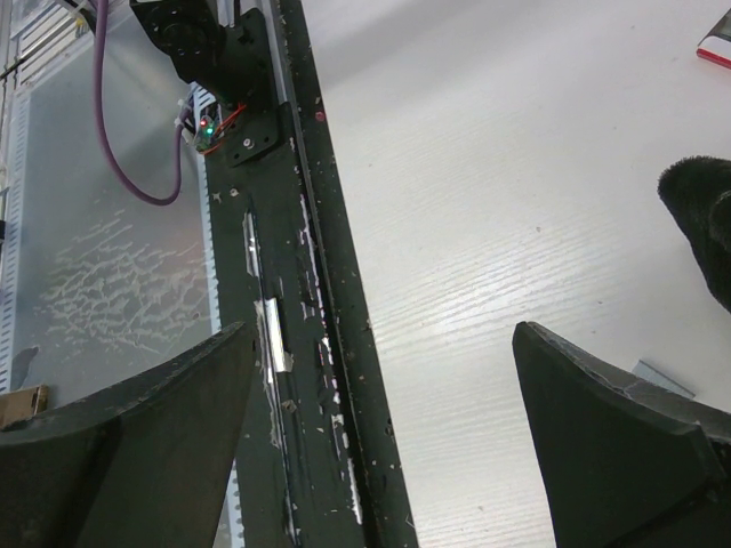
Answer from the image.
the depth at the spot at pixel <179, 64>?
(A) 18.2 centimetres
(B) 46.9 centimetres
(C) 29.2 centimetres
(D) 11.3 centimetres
B

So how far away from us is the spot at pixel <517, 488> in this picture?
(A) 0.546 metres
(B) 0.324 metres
B

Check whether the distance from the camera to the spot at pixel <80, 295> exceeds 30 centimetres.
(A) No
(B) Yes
B

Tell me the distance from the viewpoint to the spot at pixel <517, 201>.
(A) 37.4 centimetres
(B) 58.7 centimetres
A

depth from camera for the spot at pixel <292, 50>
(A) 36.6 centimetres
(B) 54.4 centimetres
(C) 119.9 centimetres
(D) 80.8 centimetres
B

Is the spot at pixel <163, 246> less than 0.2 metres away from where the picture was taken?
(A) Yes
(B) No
B

